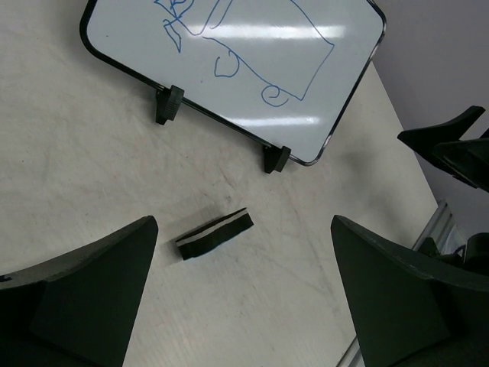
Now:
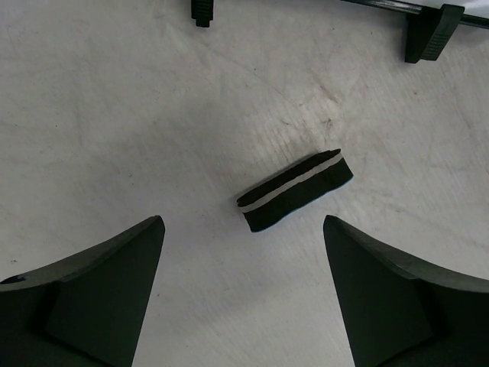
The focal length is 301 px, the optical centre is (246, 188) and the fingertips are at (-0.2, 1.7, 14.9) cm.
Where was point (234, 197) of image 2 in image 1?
[170, 241]
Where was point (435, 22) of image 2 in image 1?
[278, 154]
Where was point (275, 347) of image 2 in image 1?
out of view
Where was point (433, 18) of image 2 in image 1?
[277, 152]
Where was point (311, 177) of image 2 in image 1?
[233, 221]
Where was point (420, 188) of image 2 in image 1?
[279, 246]
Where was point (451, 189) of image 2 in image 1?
[293, 248]
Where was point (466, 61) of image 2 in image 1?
[289, 179]
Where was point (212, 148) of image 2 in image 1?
[155, 202]
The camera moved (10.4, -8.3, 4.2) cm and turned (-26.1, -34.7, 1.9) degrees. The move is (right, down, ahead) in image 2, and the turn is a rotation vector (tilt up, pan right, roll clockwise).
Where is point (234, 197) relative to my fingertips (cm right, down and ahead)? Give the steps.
Match in image 1: (170, 241)
Lens distortion: small
With the camera's turn undone = (170, 241) rotated by (26.1, 34.7, -1.9) degrees = (362, 95)
Parallax in x = 362 - 234 = 128 px
Pixels from centre = 362 - 246 = 116 px
Depth = (focal length * move right - pixels from centre * move ahead) / parallax = (301 * 10.4 - 116 * 4.2) / 128 = (3130.4 - 487.2) / 128 = 2643.2 / 128 = 20.6 cm
Right of the camera = (x - centre x) * depth / focal length = (234 - 246) * 20.6 / 301 = -0.8 cm
Down from the camera = (y - centre y) * depth / focal length = (197 - 188) * 20.6 / 301 = 0.6 cm
Offset = (right, down, depth) - fingertips = (-0.8, 0.6, 20.6) - (-0.2, 1.7, 14.9) = (-0.6, -1.1, 5.7) cm
Between the fingers? no
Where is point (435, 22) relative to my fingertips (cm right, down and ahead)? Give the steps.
Match in image 1: (278, 154)
Lens distortion: small
With the camera's turn undone = (278, 154) rotated by (26.1, 34.7, -1.9) degrees = (542, -61)
Parallax in x = 542 - 435 = 107 px
Pixels from centre = 542 - 246 = 296 px
Depth = (focal length * move right - pixels from centre * move ahead) / parallax = (301 * 10.4 - 296 * 4.2) / 107 = (3130.4 - 1243.2) / 107 = 1887.2 / 107 = 17.6 cm
Right of the camera: about 11.2 cm
Down from the camera: about -9.8 cm
Offset = (right, down, depth) - fingertips = (11.2, -9.8, 17.6) - (-0.2, 1.7, 14.9) = (11.4, -11.5, 2.7) cm
Between the fingers? no
